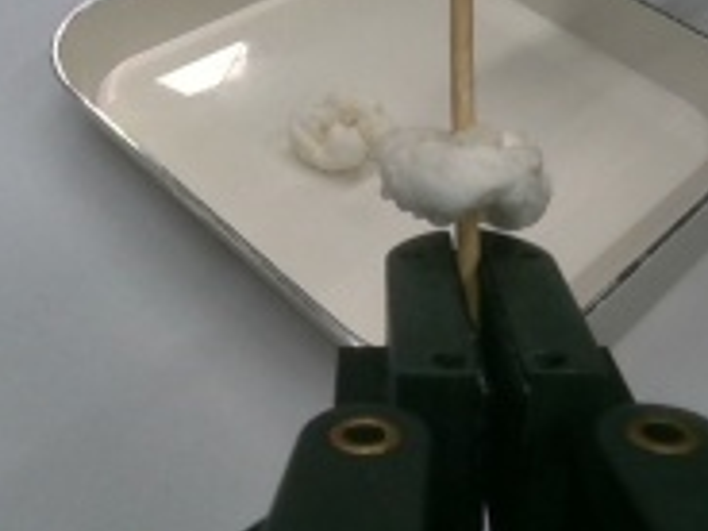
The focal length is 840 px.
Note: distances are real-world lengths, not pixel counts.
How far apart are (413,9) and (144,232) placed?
11.8 centimetres

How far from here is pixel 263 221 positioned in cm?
19.7

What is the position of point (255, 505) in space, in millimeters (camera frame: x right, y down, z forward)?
(-18, 44, 154)

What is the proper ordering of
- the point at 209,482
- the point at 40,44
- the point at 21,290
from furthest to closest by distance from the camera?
the point at 40,44, the point at 21,290, the point at 209,482

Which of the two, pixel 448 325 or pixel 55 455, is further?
pixel 55 455

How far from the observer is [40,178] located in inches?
8.00

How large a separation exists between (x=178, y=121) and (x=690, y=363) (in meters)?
0.138

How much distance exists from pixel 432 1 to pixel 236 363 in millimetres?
147

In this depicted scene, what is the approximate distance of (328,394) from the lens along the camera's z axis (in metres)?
0.170

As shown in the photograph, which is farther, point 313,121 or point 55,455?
point 313,121

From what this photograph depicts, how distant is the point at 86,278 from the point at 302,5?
11.8 centimetres

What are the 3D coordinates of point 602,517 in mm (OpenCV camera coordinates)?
(20, 20, 67)

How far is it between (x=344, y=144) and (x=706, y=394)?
0.327 ft

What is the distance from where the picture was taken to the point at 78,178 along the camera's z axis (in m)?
0.204

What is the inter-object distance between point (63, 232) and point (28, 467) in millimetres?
58

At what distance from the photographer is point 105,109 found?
21.8 cm

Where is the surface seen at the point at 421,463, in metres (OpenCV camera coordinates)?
(0.005, 0.016, 0.066)

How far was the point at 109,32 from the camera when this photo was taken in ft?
0.733

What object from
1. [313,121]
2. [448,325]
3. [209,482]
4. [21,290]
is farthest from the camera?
[313,121]

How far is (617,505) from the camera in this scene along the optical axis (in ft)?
0.206

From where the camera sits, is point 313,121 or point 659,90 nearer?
point 313,121

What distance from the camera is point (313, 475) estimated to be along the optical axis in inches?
2.57

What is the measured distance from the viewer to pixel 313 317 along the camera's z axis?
0.531 ft
